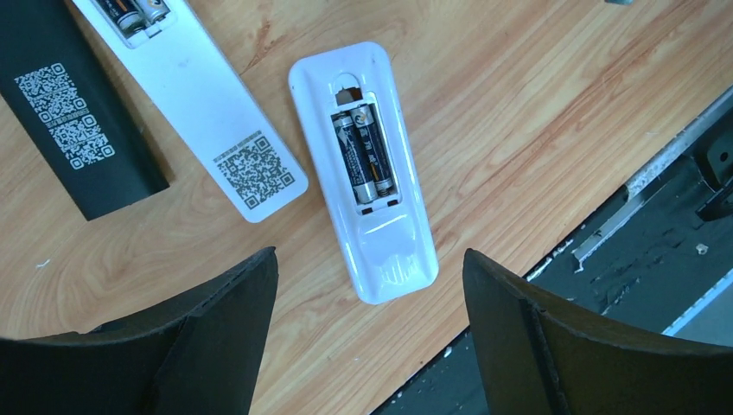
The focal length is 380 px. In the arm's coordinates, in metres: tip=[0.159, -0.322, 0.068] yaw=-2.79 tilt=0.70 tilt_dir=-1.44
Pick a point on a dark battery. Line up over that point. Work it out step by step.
Dark battery: pixel (362, 116)
Going straight down, the gripper lands at: (354, 228)
Offset right in the image ≈ 0.003 m
Offset up in the image ≈ 0.055 m
Image right, in the arm's axes = (cos(yaw), sin(yaw)) = (cos(-2.79), sin(-2.79)) = (-0.939, -0.344)
Image up, in the arm's axes = (-sin(yaw), cos(yaw)) = (0.344, -0.939)
Move = offset right * image right + offset up * image up = 0.003 * (-0.939, -0.344) + 0.055 * (0.344, -0.939) = (0.016, -0.053) m
New position = tip + move = (0.159, -0.322) + (0.016, -0.053) = (0.175, -0.375) m
Distance to move = sqrt(0.016^2 + (-0.053)^2) = 0.055 m
Lined up before moving (within 0.02 m)? 0.055 >= 0.02, so no
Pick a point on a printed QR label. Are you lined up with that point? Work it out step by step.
Printed QR label: pixel (47, 86)
Going straight down, the gripper lands at: (354, 228)
Offset right in the image ≈ -0.127 m
Offset up in the image ≈ 0.065 m
Image right, in the arm's axes = (cos(yaw), sin(yaw)) = (cos(-2.79), sin(-2.79)) = (-0.939, -0.344)
Image up, in the arm's axes = (-sin(yaw), cos(yaw)) = (0.344, -0.939)
Move = offset right * image right + offset up * image up = -0.127 * (-0.939, -0.344) + 0.065 * (0.344, -0.939) = (0.142, -0.017) m
New position = tip + move = (0.159, -0.322) + (0.142, -0.017) = (0.301, -0.339) m
Distance to move = sqrt(0.142^2 + (-0.017)^2) = 0.143 m
Lined up (within 0.02 m)? 0.143 >= 0.02, so no
